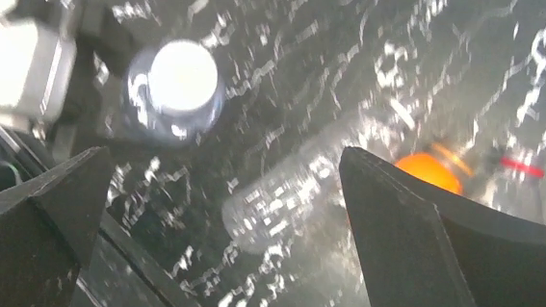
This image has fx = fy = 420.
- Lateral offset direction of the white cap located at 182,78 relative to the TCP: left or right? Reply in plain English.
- Horizontally, the white cap located at 182,78 is offset from the gripper to the left.
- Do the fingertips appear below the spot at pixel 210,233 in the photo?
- No.
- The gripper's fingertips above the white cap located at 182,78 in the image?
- No.
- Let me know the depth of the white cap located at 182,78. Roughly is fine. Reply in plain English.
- The distance from the camera to the white cap located at 182,78 is 199 millimetres.
